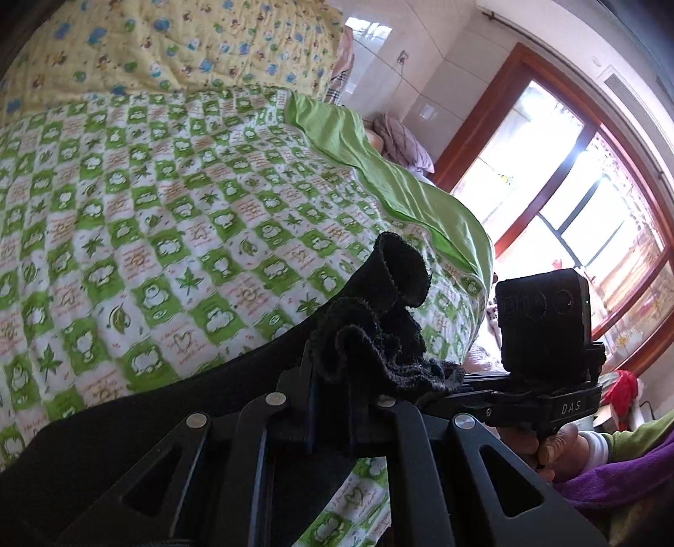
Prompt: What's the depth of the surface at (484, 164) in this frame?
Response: 171.5 cm or so.

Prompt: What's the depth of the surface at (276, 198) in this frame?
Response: 35.7 cm or so.

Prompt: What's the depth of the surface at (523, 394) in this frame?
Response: 10.1 cm or so.

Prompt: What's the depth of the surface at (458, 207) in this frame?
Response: 61.5 cm or so.

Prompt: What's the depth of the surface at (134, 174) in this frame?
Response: 25.0 cm or so.

